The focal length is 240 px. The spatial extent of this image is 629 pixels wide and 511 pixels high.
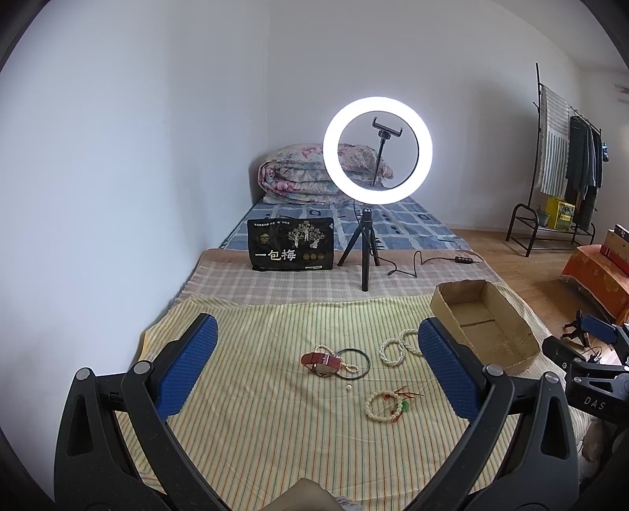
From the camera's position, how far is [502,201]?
69.46 inches

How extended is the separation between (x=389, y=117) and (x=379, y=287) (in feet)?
1.386

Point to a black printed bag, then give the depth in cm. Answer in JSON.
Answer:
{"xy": [291, 245], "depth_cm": 65.5}

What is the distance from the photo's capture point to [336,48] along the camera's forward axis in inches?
51.19

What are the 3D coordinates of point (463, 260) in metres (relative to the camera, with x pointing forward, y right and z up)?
(0.715, 0.503, -0.044)

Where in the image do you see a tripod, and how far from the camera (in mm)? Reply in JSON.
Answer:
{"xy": [370, 244], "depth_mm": 604}

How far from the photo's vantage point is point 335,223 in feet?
3.483

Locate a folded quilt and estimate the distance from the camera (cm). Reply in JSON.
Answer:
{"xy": [299, 177], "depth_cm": 126.6}

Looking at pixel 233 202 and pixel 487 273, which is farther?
pixel 233 202

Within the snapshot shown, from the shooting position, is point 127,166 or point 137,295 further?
point 137,295

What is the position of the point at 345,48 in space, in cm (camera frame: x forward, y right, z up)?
(129.5, 21.5, 143.7)

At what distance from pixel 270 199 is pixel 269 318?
927 millimetres

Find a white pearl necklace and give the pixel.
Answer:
[397, 348]

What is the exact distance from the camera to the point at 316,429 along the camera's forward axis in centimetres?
27.8

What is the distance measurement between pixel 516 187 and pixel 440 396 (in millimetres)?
2364

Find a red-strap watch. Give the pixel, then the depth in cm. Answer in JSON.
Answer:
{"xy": [322, 362], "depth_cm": 34.1}

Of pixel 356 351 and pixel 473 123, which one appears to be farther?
pixel 473 123

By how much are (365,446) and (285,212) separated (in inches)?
42.19

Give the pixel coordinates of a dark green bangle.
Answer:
(355,363)

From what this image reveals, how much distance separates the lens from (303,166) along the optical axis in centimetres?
123.0

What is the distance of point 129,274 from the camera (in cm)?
37.1

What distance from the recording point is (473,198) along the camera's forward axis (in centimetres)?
178.4

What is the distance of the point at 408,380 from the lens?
348 millimetres
